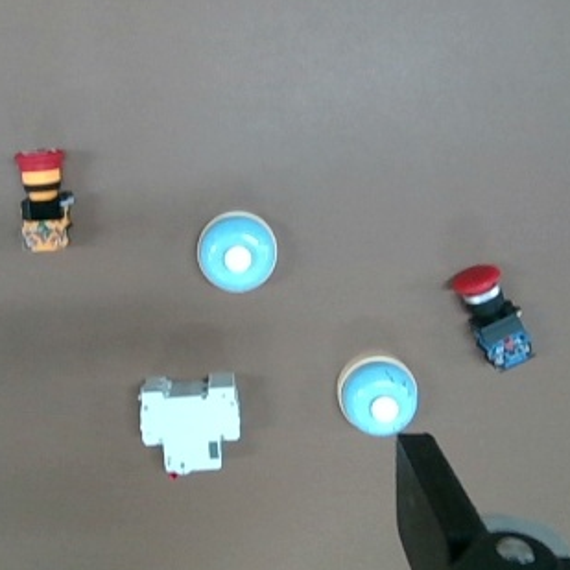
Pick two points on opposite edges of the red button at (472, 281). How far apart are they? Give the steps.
Physical size ≈ 3.7 cm
Opposite edges: (453, 289), (498, 271)
Size in the image = √((498 - 453)² + (289 - 271)²) = 48 px
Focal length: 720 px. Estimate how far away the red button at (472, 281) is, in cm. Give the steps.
Depth = focal length · physical size / size in the image = 720 · 3.7 / 48 = 55.5 cm
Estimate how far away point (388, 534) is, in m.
0.60
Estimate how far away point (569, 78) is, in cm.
56.6
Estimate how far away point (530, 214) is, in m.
0.58
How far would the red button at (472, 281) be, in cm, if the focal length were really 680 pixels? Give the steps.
Depth = focal length · physical size / size in the image = 680 · 3.7 / 48 = 52.4 cm
